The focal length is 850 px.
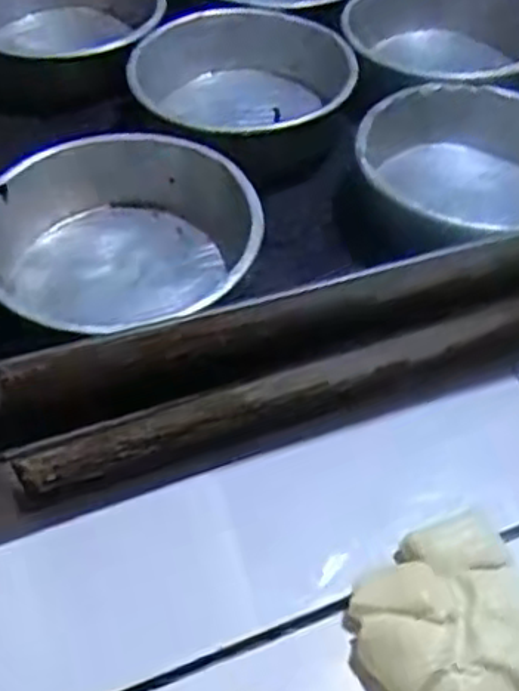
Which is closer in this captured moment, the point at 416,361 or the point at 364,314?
the point at 364,314

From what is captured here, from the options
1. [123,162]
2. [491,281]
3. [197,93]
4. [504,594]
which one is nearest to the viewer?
[504,594]

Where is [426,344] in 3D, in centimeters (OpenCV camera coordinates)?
(10.1, -0.1, 51.3)

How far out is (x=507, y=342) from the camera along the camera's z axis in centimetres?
53.8

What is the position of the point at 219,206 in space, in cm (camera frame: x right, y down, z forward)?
(-2.7, -9.4, 56.8)

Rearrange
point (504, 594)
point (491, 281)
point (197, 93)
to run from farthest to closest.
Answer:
point (197, 93) → point (491, 281) → point (504, 594)

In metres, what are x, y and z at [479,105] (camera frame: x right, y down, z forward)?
(0.155, -0.169, 0.579)

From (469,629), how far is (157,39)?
0.45m

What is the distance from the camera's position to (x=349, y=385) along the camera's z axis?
51.5 cm

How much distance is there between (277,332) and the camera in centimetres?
46.0

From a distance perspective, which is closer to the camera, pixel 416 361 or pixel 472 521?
pixel 472 521

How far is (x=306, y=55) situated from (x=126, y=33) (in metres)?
0.14

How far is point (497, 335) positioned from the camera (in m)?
0.53

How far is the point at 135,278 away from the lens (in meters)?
0.52

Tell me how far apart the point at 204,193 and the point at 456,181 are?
176mm

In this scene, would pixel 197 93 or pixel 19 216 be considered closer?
pixel 19 216

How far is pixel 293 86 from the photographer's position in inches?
25.95

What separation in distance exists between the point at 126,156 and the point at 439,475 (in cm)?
30.7

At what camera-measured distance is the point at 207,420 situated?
48.4 cm

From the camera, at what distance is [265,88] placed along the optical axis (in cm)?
64.8

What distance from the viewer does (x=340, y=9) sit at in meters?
0.65

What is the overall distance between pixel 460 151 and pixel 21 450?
35.3cm

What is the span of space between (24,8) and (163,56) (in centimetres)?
14.8
